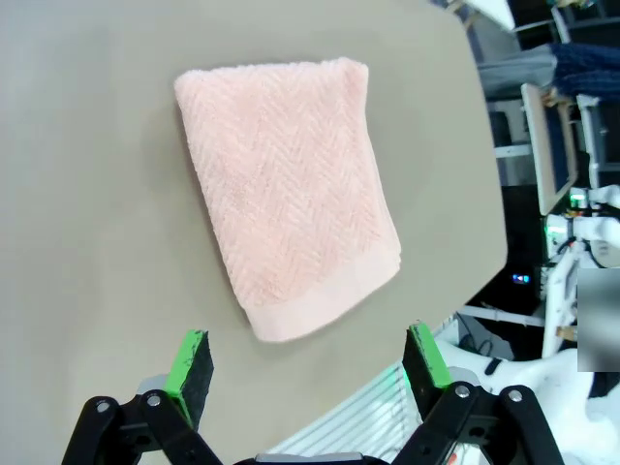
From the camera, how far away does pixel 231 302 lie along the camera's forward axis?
335mm

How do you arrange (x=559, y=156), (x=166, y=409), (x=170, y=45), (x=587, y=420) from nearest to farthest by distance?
1. (x=166, y=409)
2. (x=170, y=45)
3. (x=587, y=420)
4. (x=559, y=156)

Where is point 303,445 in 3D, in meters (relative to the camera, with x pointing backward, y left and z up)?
(-0.570, 0.009, -0.380)

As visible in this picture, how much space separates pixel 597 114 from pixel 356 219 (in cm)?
442.9

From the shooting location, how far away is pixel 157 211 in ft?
0.95

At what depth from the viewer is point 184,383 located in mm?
105

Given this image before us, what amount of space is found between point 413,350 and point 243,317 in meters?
0.24

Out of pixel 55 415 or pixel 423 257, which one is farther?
pixel 423 257

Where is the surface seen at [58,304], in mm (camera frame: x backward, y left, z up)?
(-234, 206, -55)

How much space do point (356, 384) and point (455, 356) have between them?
39.5 centimetres

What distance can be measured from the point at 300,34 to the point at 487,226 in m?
0.54

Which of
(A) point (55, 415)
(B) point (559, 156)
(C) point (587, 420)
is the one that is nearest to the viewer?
(A) point (55, 415)

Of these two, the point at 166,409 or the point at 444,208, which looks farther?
the point at 444,208

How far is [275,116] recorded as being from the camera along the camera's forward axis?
294mm

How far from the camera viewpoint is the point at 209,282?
0.32 m

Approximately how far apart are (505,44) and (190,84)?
166.86 inches

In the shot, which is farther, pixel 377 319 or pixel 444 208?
pixel 444 208

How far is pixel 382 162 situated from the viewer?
0.47 m

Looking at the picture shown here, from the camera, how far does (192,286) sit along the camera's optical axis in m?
0.31

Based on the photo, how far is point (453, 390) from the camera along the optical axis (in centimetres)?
9.5

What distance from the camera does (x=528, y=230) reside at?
4.903 ft

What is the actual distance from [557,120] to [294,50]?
6.460 ft

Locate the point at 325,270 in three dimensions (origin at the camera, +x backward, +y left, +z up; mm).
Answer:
(-329, -16, -30)
